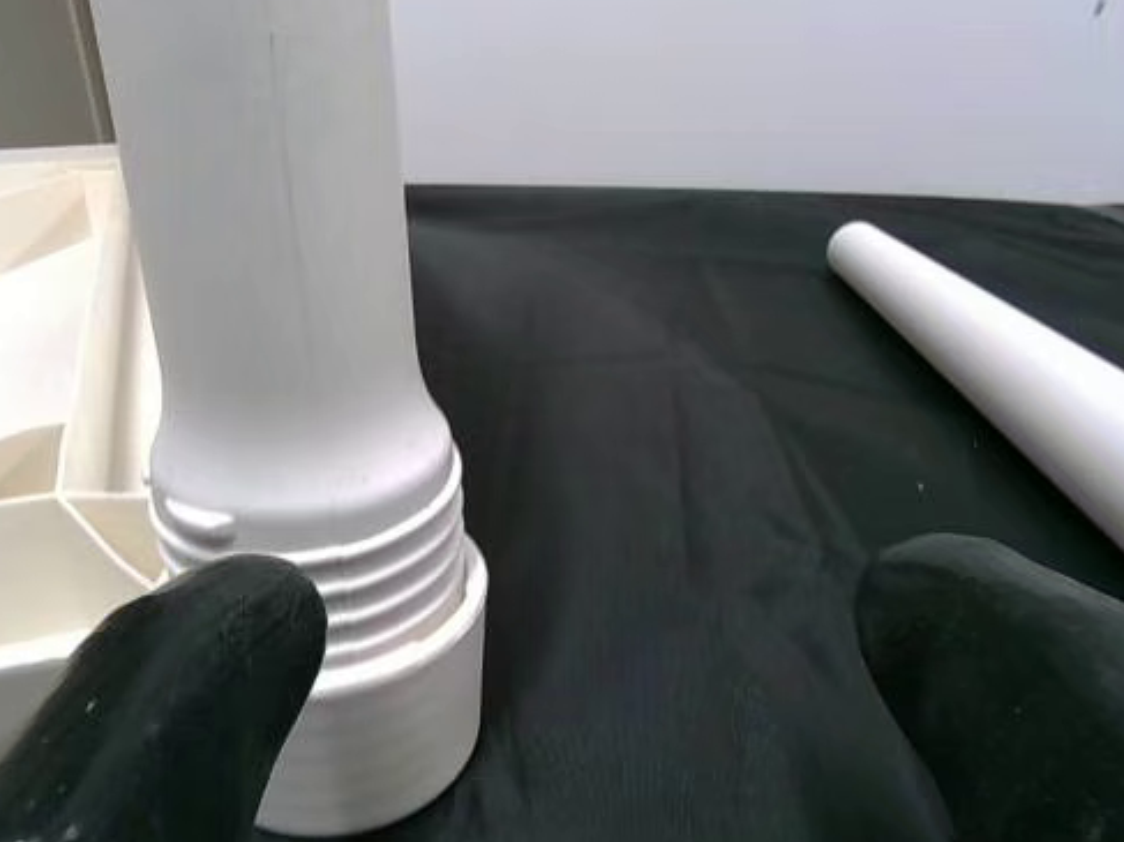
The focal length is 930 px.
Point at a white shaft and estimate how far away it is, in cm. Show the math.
Pixel: (308, 450)
Edge pixels: (164, 399), (417, 358)
Span in the image = sqrt((417 - 164)**2 + (399 - 358)**2) = 256 px
Real span ~ 3.2 cm
Distance = focal length * real span / span in the image = 930 * 3.2 / 256 = 11.6 cm
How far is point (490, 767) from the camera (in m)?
0.15
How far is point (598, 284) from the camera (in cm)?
37.5
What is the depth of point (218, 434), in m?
0.11
